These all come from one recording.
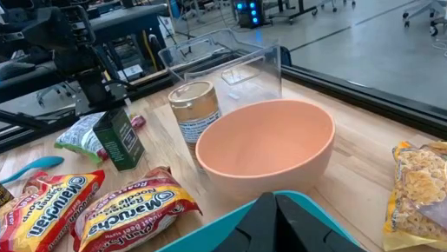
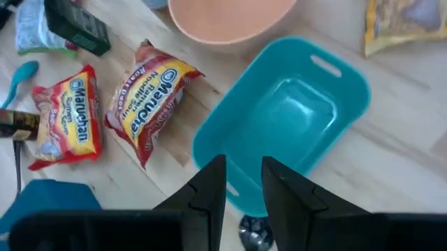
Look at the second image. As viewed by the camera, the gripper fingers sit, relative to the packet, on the right.
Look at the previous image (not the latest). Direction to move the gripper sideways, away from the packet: right.
